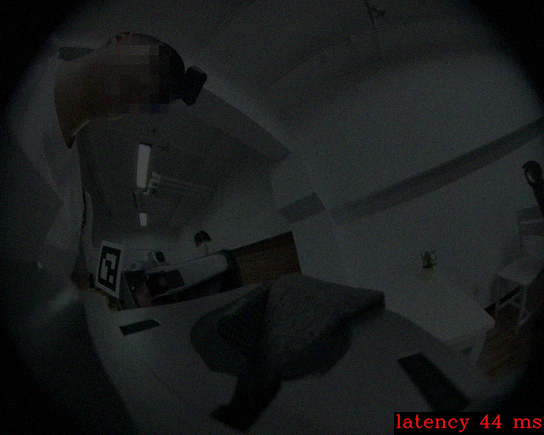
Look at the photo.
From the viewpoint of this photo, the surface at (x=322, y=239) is 112 centimeters away.
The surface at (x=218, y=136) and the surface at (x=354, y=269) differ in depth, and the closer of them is the surface at (x=354, y=269).
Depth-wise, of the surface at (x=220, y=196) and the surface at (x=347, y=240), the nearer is the surface at (x=347, y=240).
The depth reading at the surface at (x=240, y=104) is 79 centimeters.
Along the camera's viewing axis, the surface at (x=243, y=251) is 217 centimeters out.
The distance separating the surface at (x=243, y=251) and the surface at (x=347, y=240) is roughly 166 centimeters.
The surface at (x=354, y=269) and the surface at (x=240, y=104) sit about 173 centimeters from each other.
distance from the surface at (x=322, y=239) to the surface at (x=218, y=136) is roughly 229 centimeters
